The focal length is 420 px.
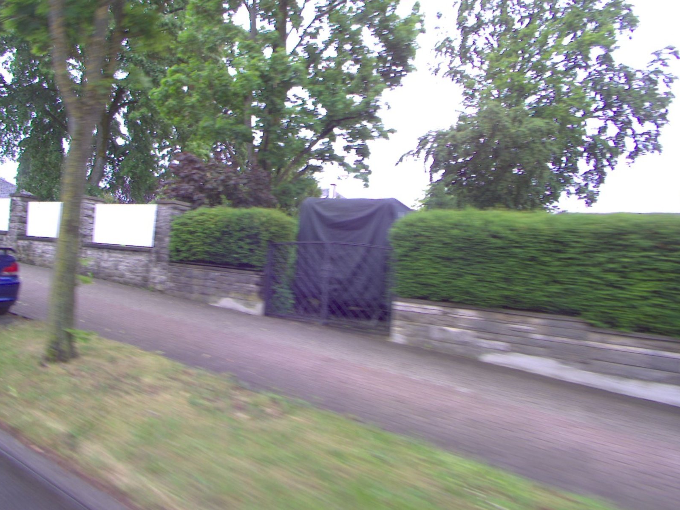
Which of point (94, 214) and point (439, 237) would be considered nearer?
point (439, 237)

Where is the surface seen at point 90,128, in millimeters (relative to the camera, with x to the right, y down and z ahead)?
(-2652, -1297, 4347)

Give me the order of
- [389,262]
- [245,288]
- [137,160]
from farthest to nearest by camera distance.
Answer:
1. [137,160]
2. [245,288]
3. [389,262]

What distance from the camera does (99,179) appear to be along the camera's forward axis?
22510 mm

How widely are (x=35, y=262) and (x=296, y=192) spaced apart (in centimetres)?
840

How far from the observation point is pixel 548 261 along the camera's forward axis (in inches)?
237

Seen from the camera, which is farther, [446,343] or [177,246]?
[177,246]

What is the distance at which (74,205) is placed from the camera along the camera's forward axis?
13.8 feet

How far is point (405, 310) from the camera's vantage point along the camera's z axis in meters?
7.09

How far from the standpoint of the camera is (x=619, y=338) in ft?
18.8

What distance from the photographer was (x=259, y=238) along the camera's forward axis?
337 inches

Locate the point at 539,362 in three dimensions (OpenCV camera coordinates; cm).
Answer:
(284, 149, 614)

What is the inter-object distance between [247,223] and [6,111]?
21.3 meters

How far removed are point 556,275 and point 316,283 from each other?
14.3 feet

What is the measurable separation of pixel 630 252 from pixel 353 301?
4.60 m

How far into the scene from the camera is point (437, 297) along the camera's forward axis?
684 cm

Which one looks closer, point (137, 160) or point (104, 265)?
point (104, 265)

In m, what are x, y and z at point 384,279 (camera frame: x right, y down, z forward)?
(0.83, 0.43, 7.87)

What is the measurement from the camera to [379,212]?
27.7 feet

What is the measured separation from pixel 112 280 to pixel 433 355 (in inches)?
336

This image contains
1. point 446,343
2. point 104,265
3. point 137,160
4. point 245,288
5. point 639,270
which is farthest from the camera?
point 137,160

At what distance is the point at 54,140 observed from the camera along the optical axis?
70.0ft

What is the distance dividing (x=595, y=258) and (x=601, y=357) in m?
1.28
